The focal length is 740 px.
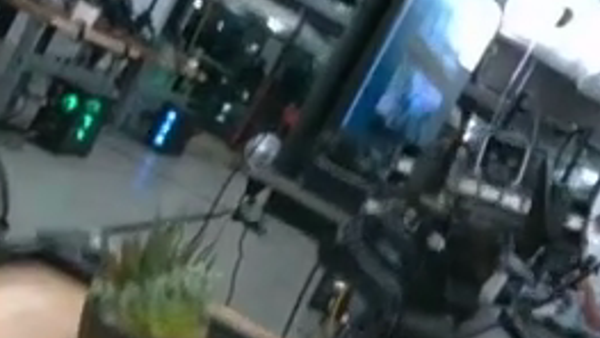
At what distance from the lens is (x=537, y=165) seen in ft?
2.193

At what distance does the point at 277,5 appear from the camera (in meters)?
5.801

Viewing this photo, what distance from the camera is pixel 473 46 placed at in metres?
1.730

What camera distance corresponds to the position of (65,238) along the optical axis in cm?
87.4

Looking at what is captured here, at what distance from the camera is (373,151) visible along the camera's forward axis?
4.762ft

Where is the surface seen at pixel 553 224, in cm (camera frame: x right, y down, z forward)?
(22.2, 4.8, 62.3)

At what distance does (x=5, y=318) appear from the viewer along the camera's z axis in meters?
0.667

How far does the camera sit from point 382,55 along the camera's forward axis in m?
1.287

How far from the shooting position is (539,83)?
5.114 m

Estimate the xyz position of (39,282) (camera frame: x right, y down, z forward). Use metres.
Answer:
(-0.249, 0.113, 0.778)

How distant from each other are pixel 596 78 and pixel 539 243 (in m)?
4.846

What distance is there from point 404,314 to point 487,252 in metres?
0.142

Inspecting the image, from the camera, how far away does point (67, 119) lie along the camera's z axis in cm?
580.8

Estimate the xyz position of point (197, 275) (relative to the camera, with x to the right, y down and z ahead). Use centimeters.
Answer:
(-8.4, 9.2, 65.6)
